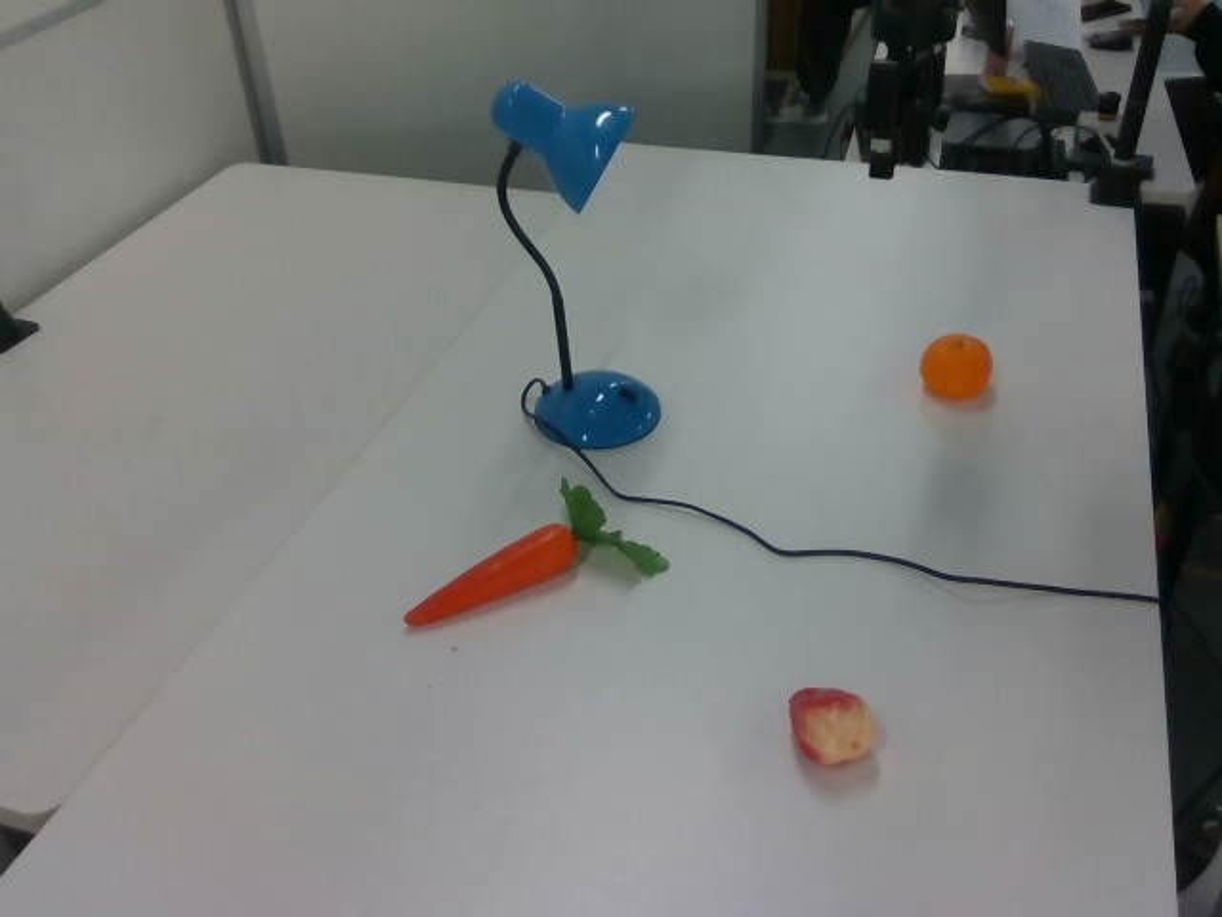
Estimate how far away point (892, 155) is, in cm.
104.1
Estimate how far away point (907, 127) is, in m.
1.116
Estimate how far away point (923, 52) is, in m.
1.042
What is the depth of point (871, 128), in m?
1.017
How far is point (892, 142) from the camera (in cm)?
103.6
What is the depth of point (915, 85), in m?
1.029
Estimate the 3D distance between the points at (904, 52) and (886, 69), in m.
0.032
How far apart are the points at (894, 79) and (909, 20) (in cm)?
5.5
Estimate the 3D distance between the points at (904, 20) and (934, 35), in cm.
3.0
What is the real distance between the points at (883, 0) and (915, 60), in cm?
5.9
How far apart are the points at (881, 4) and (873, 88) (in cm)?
7.7
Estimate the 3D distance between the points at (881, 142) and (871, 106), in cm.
3.6
